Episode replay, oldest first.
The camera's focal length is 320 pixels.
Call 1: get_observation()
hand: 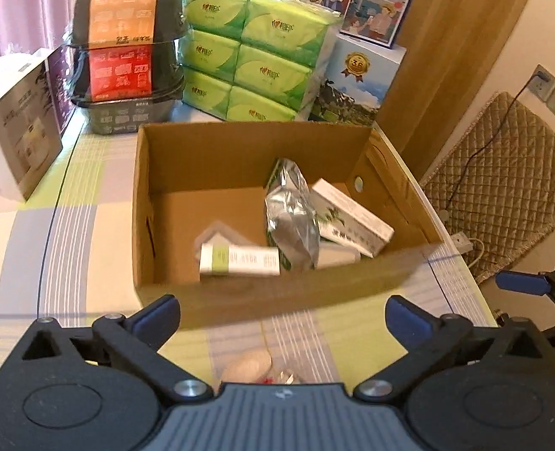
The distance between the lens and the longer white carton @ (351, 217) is 41.4 centimeters.
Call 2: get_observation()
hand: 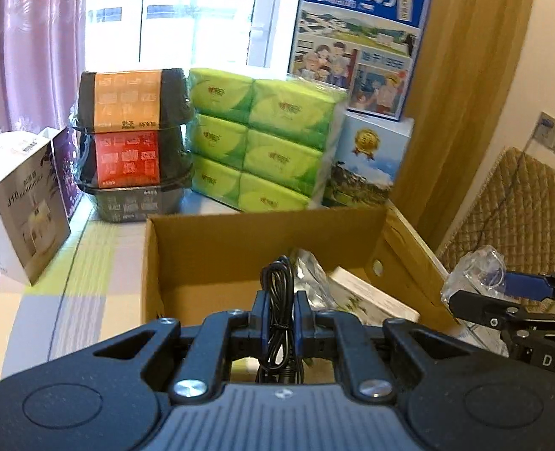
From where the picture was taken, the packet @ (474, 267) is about 18.3 centimeters away.
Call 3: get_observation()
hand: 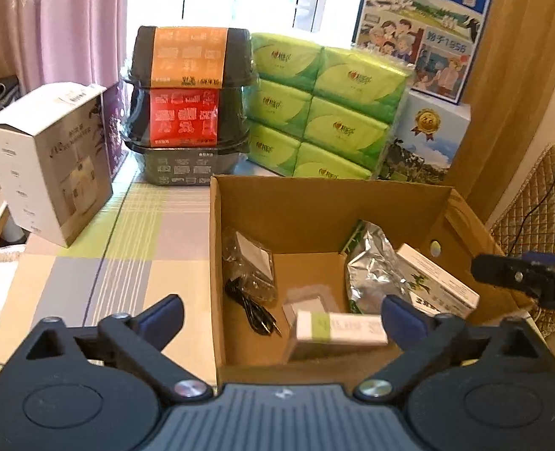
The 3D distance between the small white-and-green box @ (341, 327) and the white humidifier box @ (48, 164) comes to 35.8 centimeters.
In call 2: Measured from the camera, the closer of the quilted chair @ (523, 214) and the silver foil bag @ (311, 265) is the silver foil bag.
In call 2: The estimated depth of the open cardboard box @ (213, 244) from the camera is 39.6 centimeters.
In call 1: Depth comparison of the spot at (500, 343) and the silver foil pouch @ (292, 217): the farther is the silver foil pouch @ (292, 217).
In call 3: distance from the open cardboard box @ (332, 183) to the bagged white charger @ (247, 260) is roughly 13.1 centimeters
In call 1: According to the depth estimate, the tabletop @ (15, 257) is 32.8 centimeters from the camera.
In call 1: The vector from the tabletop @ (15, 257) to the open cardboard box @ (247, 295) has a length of 34.5 centimeters.
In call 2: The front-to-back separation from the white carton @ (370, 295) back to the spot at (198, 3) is 85.2 centimeters.
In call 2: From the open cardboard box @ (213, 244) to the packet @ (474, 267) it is 30.2 centimeters.
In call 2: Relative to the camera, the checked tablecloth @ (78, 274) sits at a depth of 41.2 centimeters.
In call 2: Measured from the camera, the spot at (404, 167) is 79.0 centimeters away.
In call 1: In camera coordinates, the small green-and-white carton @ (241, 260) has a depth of 27.6 centimeters.
